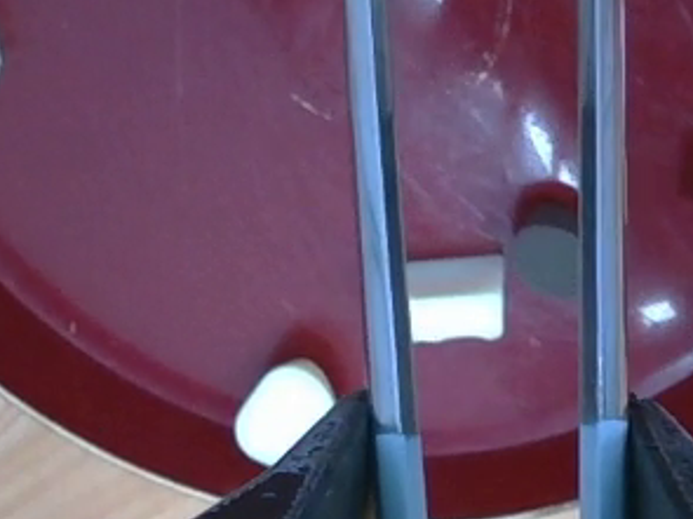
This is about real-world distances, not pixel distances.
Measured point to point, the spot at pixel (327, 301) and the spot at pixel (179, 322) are 0.046 meters apart.
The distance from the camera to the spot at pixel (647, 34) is 0.251 meters.
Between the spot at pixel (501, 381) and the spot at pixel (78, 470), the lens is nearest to the spot at pixel (501, 381).
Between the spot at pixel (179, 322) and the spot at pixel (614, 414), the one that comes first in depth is the spot at pixel (614, 414).
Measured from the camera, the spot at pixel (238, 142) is 0.285 meters away.
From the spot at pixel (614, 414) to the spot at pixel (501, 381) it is 0.171 meters.
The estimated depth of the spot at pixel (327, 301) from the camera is 0.300 meters.
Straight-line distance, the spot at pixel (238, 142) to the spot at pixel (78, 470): 0.132 meters.
